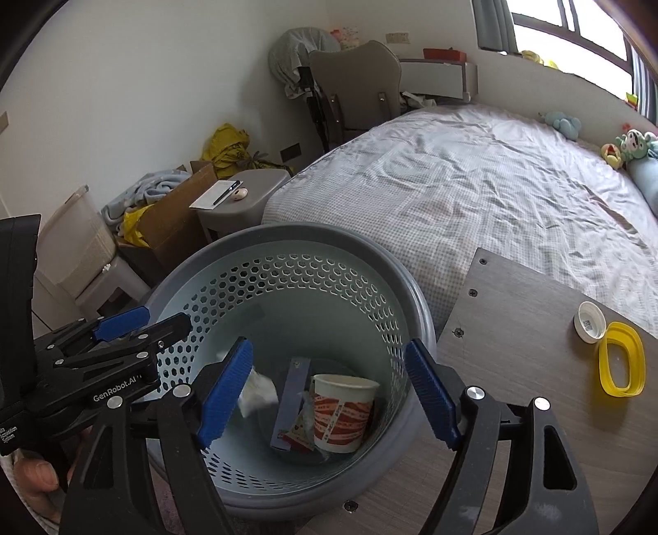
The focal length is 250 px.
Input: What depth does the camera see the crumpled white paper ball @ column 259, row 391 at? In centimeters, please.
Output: ~34.4 centimeters
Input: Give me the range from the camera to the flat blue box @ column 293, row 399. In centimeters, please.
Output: ~33.4 centimeters
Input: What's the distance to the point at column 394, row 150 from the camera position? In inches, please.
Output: ~24.9 inches
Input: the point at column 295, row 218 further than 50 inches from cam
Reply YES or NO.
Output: NO
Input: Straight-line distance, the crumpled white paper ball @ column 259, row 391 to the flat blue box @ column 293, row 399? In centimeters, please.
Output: ~5.4 centimeters
